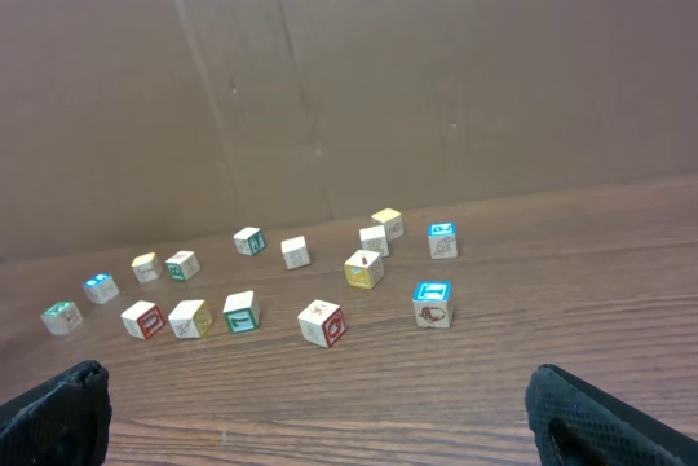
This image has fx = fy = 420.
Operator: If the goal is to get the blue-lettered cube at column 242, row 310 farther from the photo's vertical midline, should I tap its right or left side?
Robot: right
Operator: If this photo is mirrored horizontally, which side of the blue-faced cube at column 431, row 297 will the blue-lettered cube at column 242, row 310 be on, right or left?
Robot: right
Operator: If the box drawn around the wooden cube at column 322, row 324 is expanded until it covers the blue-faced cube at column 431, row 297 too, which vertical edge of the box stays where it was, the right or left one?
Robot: left
